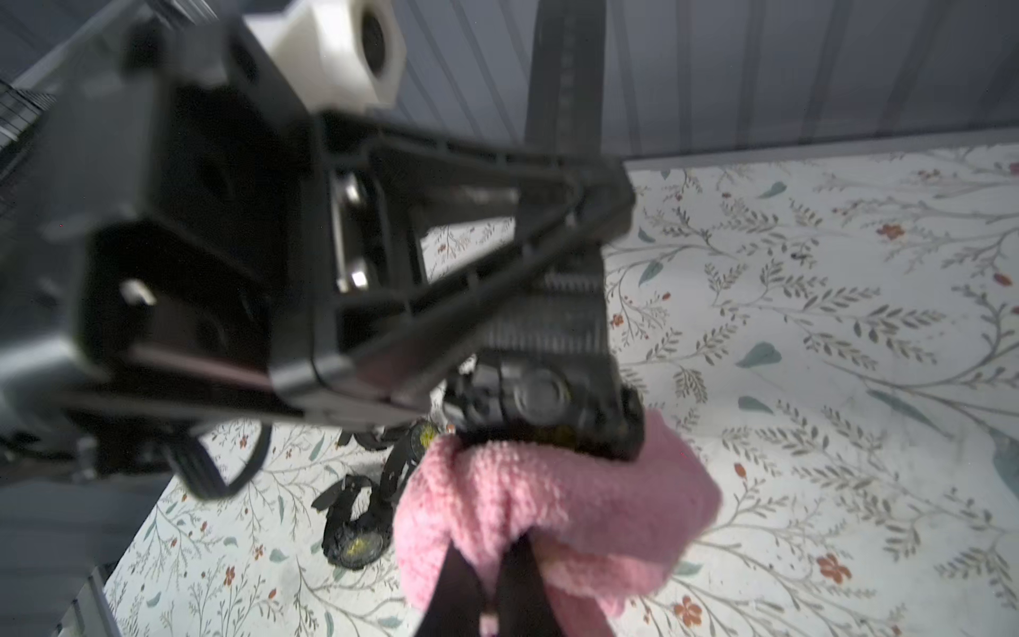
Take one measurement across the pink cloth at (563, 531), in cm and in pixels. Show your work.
Physical size ≈ 9.0 cm
Edge pixels: (395, 552), (717, 512)
Apparent size = √((717 − 395)² + (552 − 512)²) = 324 px
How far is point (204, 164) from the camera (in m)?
0.065
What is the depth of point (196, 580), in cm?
44.0
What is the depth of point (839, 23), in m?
0.298
